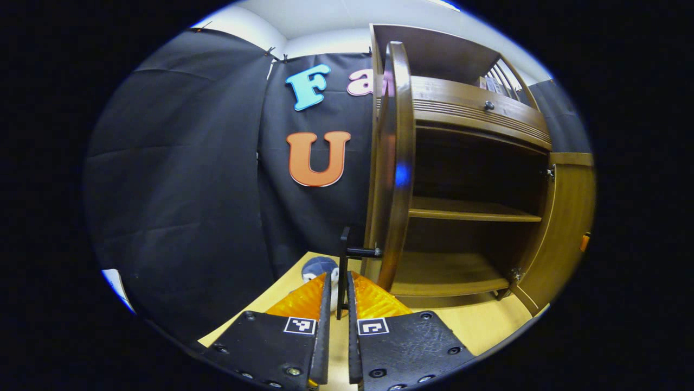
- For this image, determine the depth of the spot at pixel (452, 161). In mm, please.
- about 622 millimetres
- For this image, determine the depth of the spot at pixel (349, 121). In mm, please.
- about 775 millimetres
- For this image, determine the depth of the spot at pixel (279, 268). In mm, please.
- about 925 millimetres
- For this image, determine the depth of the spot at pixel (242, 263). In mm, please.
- about 710 millimetres
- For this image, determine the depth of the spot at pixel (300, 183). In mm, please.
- about 839 millimetres
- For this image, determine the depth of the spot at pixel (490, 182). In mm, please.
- about 591 millimetres
